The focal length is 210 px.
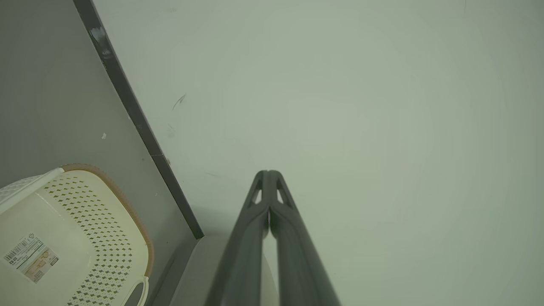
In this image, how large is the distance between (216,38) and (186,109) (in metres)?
0.22

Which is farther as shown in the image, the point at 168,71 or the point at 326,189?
the point at 326,189

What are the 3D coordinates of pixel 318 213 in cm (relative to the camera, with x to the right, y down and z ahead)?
(16.2, 22.4, 71.6)

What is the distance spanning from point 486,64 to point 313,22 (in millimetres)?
385

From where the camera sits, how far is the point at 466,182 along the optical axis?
23.34 inches

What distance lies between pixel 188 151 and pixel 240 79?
1.006ft

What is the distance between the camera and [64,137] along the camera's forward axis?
419mm

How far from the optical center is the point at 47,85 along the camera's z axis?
39.0cm

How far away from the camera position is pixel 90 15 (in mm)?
469

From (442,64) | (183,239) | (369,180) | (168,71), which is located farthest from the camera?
(183,239)

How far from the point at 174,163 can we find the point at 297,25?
56.8 cm

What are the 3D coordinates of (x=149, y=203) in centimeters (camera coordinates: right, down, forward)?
(-39.0, 18.0, 66.4)

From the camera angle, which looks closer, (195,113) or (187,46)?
(187,46)

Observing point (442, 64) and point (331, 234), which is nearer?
point (442, 64)

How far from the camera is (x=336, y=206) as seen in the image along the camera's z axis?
69.7 cm

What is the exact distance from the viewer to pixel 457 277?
68.2 cm

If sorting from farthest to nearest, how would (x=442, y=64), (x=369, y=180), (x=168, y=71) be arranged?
(x=369, y=180) > (x=168, y=71) > (x=442, y=64)

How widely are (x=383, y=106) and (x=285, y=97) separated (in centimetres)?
25.0

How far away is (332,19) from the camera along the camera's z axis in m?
0.44

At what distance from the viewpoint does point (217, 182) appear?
0.74m

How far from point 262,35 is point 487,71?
501mm

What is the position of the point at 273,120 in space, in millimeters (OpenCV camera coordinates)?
(6, -77, 582)

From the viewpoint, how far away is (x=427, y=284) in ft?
2.39
